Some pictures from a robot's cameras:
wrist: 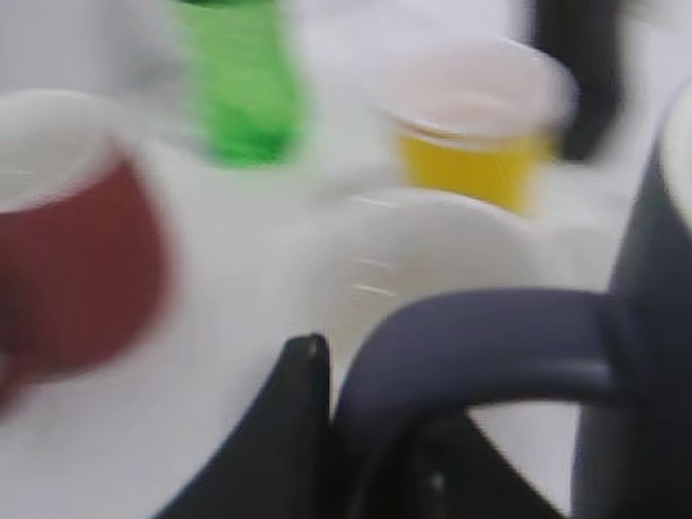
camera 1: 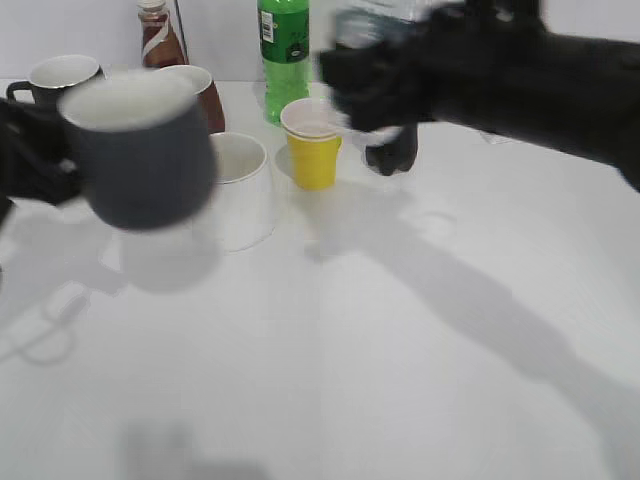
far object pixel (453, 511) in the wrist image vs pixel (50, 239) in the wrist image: pixel (50, 239) in the wrist image
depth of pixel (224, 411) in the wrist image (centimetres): 31
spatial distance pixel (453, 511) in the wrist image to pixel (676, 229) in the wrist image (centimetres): 3
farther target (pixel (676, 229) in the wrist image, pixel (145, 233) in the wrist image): pixel (145, 233) in the wrist image
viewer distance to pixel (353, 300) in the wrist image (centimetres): 26
